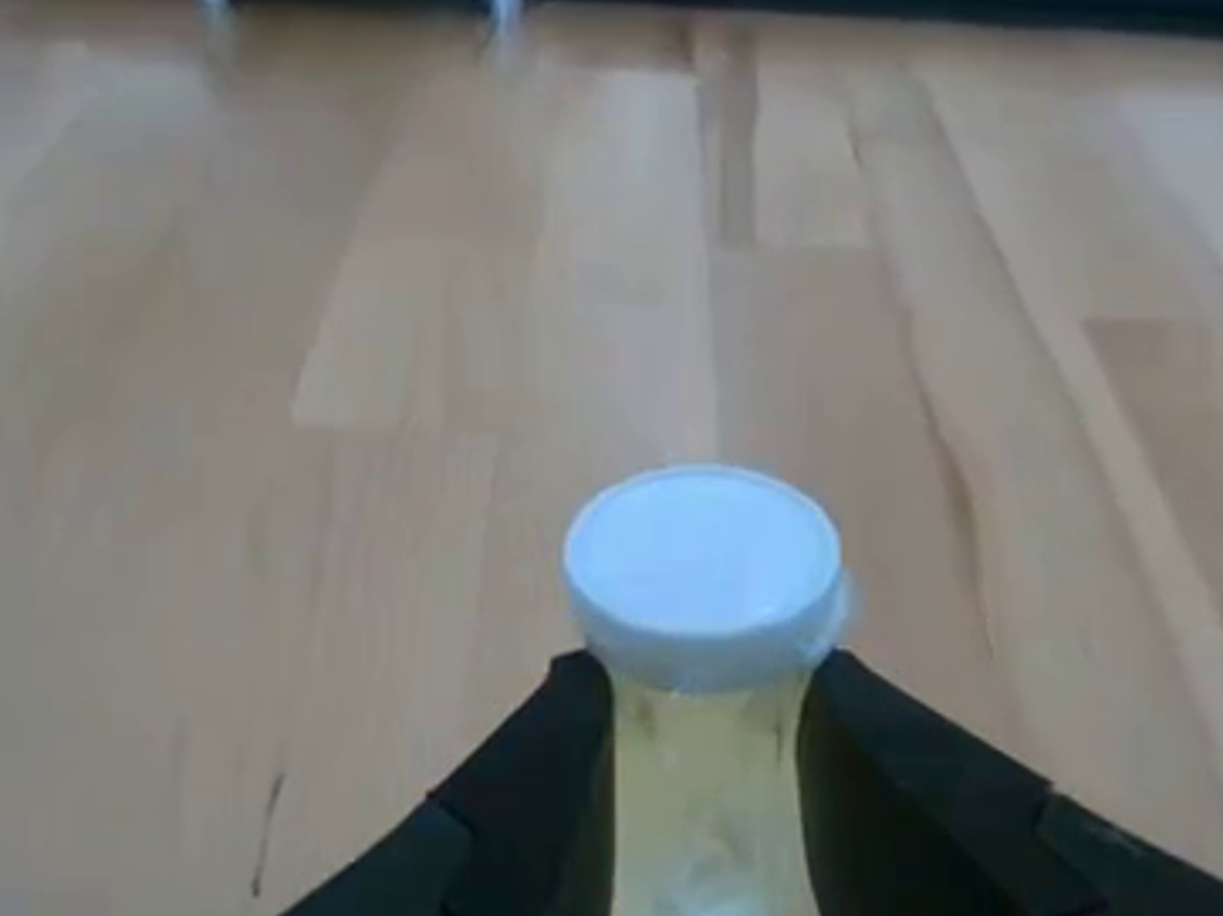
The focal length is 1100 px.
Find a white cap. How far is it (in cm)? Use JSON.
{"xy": [704, 566], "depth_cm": 10.6}
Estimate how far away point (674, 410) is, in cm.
24.8
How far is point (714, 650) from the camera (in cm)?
10.1
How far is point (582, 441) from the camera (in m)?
0.239
